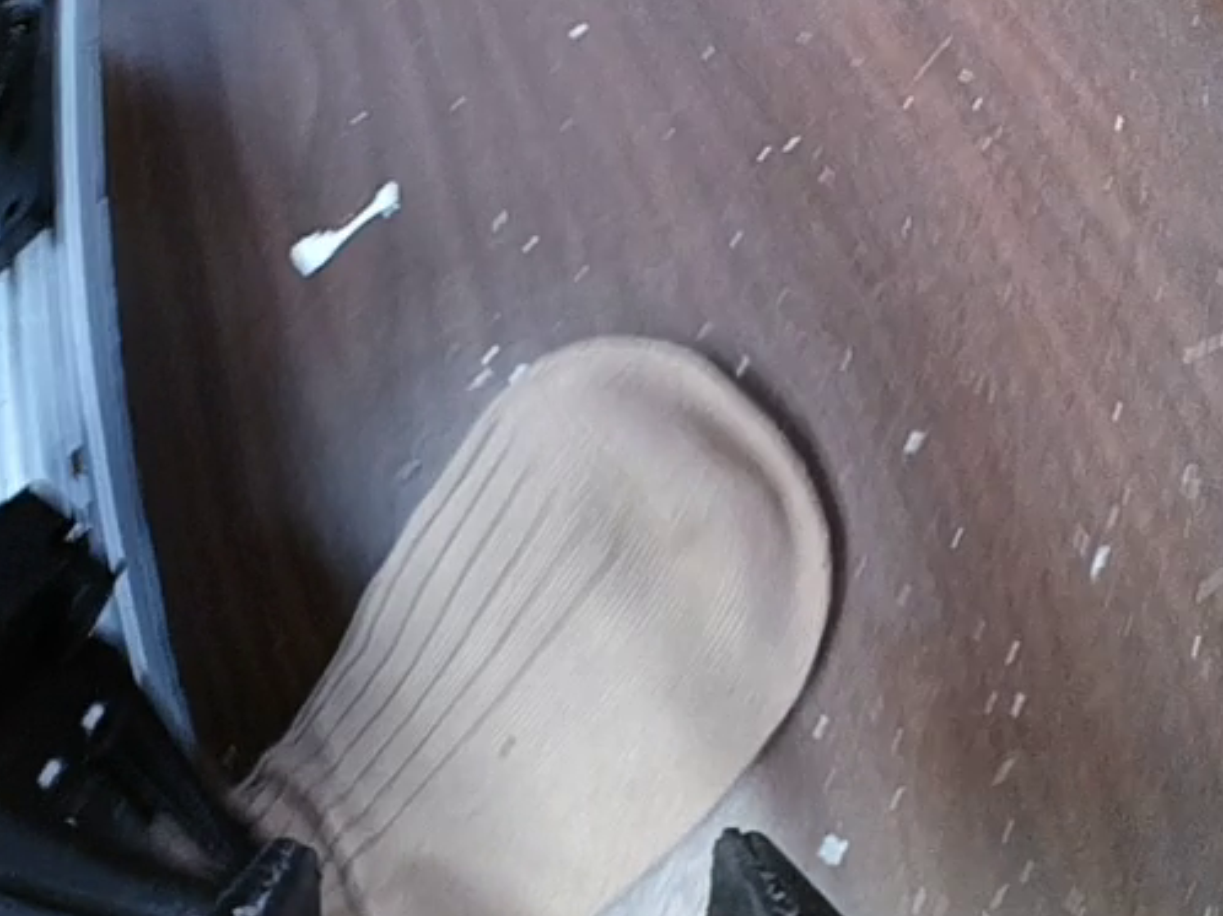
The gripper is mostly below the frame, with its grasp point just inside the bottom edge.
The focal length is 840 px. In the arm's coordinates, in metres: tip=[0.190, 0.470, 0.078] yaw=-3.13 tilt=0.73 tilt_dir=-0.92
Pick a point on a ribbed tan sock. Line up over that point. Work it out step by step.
Ribbed tan sock: at (585, 629)
Where the gripper would land: (670, 769)
Offset right in the picture ≈ -0.017 m
Offset up in the picture ≈ 0.026 m
Picture right, in the arm's axes = (cos(yaw), sin(yaw)) = (cos(-3.13), sin(-3.13)) = (-1.000, -0.012)
Picture up, in the arm's axes = (-sin(yaw), cos(yaw)) = (0.012, -1.000)
Move = offset right × picture right + offset up × picture up = -0.017 × (-1.000, -0.012) + 0.026 × (0.012, -1.000) = (0.017, -0.026) m
New position = tip + move = (0.190, 0.470) + (0.017, -0.026) = (0.207, 0.444) m
Length of the move = √(0.017² + (-0.026)²) = 0.031 m
Lined up to begin with (within 0.02 m)? 0.031 ≥ 0.02, so no
